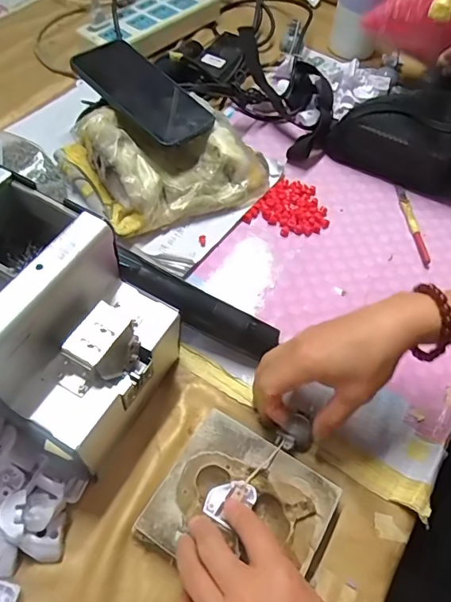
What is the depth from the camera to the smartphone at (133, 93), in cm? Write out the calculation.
Edge pixels: (89, 50), (196, 137)
Physical span across the view ≈ 16.2 cm
Span in pixels = √((196 - 89)² + (137 - 50)²) = 138 px
Focal length ≈ 470 px
Depth = focal length · physical span / span in pixels = 470 · 16.2 / 138 = 55.2 cm
